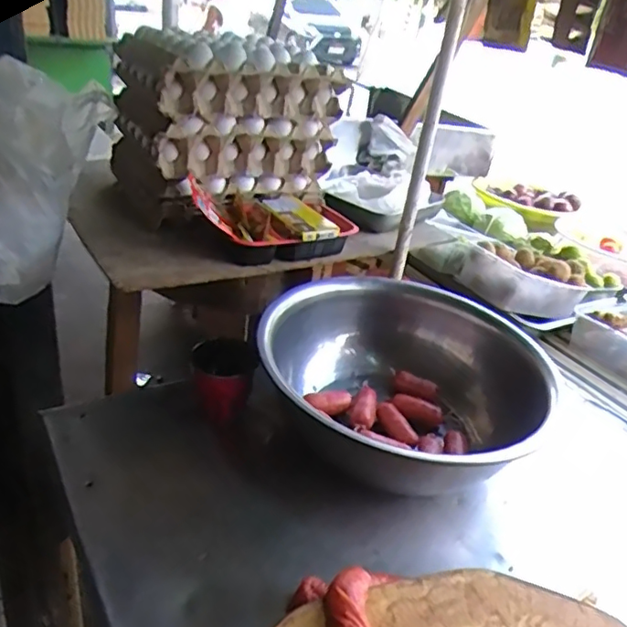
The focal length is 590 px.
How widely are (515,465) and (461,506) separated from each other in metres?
0.097

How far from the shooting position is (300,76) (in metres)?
0.900

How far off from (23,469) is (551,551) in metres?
1.036

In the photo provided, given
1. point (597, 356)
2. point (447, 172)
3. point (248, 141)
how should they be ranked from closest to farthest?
point (248, 141)
point (597, 356)
point (447, 172)

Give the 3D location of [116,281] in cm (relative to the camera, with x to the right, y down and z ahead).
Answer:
(-24.5, -3.9, 73.6)

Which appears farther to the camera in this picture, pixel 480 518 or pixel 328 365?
pixel 328 365

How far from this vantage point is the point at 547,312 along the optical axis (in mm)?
1104

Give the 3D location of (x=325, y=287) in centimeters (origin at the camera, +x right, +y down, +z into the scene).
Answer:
(1.8, -3.7, 85.0)

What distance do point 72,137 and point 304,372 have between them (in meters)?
0.509

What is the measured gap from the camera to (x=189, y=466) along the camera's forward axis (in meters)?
0.726

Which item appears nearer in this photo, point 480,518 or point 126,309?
point 480,518

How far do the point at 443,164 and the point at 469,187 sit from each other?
9.8 cm

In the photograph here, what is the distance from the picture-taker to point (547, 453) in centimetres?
77.5

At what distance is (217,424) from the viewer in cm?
74.8

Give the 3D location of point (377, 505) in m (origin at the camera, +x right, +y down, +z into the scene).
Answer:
(0.073, 0.220, 0.679)

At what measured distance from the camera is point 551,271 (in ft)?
3.674

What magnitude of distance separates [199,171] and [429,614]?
677 millimetres

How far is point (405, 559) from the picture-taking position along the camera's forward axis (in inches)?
25.17

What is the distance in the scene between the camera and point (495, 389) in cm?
77.2

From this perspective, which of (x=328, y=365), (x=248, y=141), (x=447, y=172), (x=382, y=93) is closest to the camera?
(x=328, y=365)

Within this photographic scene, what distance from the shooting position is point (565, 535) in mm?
717

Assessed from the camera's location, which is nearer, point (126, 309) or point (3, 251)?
point (3, 251)

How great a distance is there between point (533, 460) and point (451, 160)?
1043 millimetres
